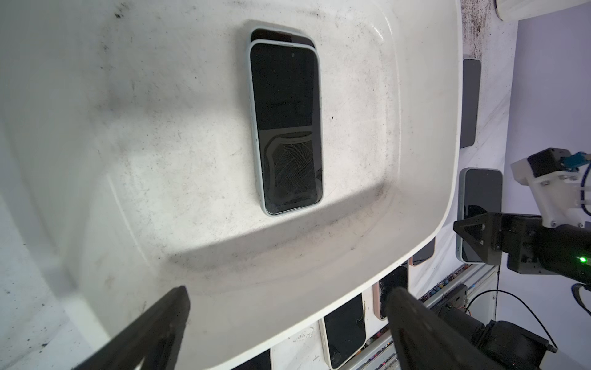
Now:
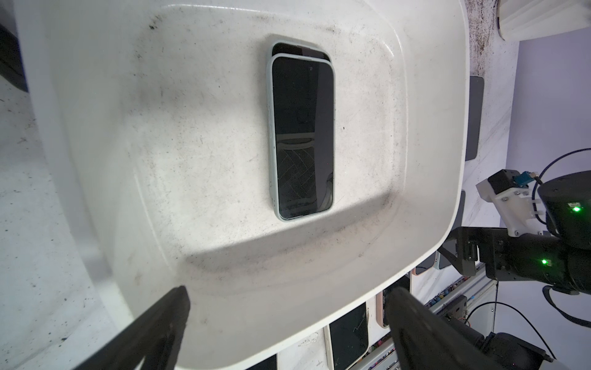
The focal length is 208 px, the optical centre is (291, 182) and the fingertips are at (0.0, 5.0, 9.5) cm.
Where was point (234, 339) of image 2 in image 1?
[219, 338]
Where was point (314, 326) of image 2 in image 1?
[305, 320]
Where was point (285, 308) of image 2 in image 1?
[274, 305]
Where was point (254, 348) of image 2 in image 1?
[242, 346]
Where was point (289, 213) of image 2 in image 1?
[276, 207]
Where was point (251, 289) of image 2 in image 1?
[239, 287]
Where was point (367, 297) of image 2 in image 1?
[361, 288]
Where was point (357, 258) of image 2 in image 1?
[350, 251]
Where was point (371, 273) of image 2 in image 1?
[364, 265]
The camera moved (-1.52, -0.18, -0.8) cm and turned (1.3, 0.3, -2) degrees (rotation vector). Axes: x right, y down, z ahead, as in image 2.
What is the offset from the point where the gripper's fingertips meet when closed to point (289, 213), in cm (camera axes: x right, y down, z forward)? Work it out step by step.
Match in image 1: (276, 207)
Lens distortion: small
With the camera's turn undone = (276, 207) rotated by (-1.3, -0.3, 2) degrees = (274, 211)
Shift in x = 274 - 289 = -15 px
Pixels from centre = 274 - 291 = -17 px
Depth = (focal length · move right - pixels from centre · move ahead) / shift = (208 · (-1.52) - (-17) · (-0.8)) / (-15) = (-316.16 - 13.6) / (-15) = -329.76 / (-15) = 22.0 cm
Right of the camera ≈ -0.2 cm
Down from the camera ≈ 3.1 cm
Offset = (right, down, depth) - fingertips = (-0.2, 3.1, 22.0) - (0.0, 5.0, 9.5) = (-0.2, -1.9, 12.5) cm
Would the fingertips close on that exact spot? no
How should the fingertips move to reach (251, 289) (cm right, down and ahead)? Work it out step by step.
Match in image 1: (239, 287)
Lens distortion: small
With the camera's turn undone = (239, 287) rotated by (-1.3, -0.3, 2) degrees = (233, 291)
Shift in x = 233 - 251 = -18 px
Pixels from centre = 233 - 291 = -58 px
Depth = (focal length · move right - pixels from centre · move ahead) / shift = (208 · (-1.52) - (-58) · (-0.8)) / (-18) = (-316.16 - 46.4) / (-18) = -362.56 / (-18) = 20.1 cm
Right of the camera ≈ -3.9 cm
Down from the camera ≈ 9.7 cm
Offset = (right, down, depth) - fingertips = (-3.9, 9.7, 20.1) - (0.0, 5.0, 9.5) = (-3.9, 4.7, 10.6) cm
Would the fingertips close on that exact spot? no
